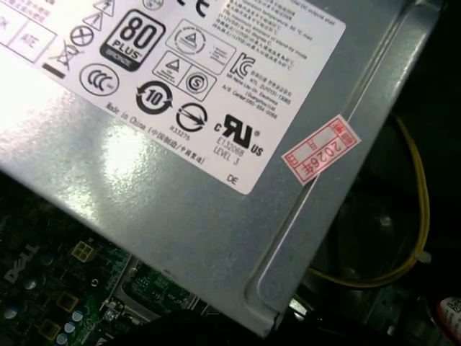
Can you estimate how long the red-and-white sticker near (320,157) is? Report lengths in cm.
Approximately 1.5 centimeters.
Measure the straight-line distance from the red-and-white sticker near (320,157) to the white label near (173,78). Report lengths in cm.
Approximately 3.2 centimeters.
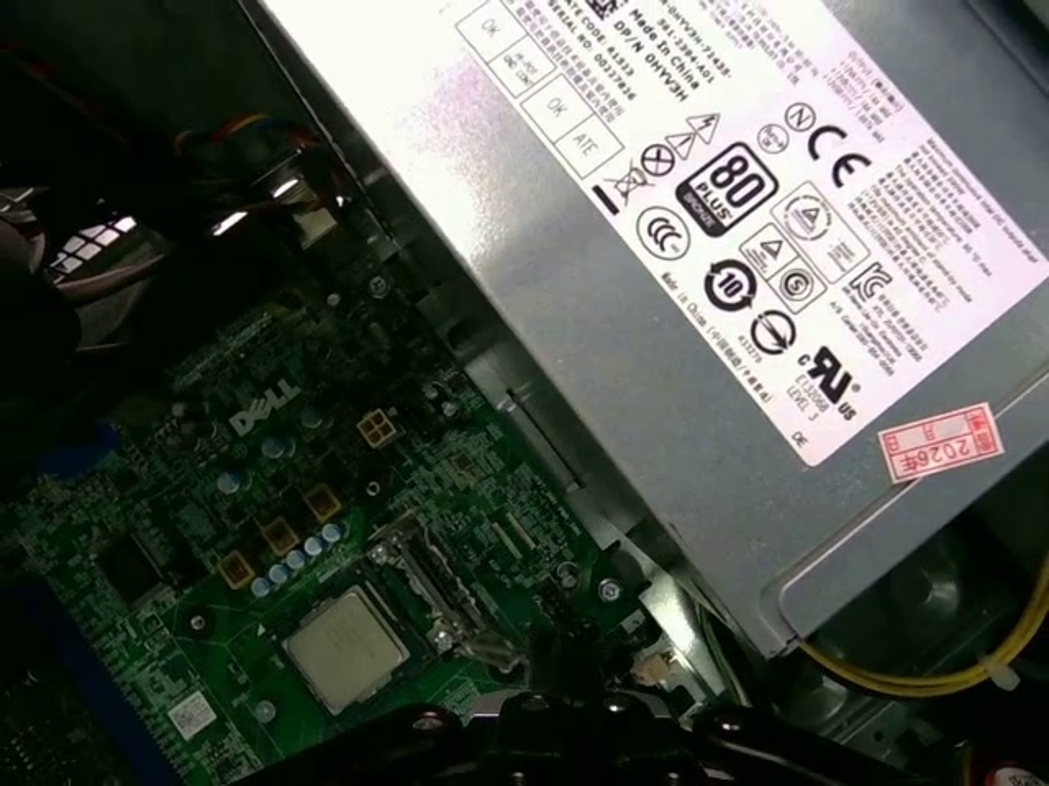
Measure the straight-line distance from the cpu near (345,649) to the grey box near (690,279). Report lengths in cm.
Approximately 18.1 centimeters.
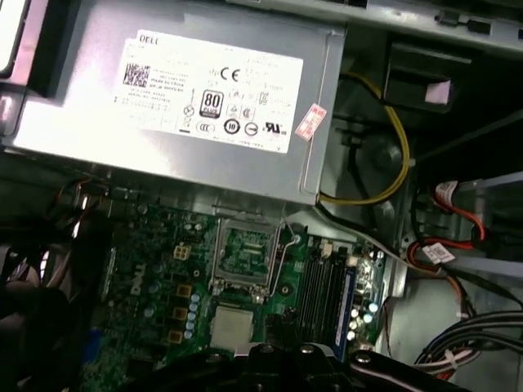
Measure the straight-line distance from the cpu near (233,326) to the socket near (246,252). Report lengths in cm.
Approximately 6.0 centimeters.
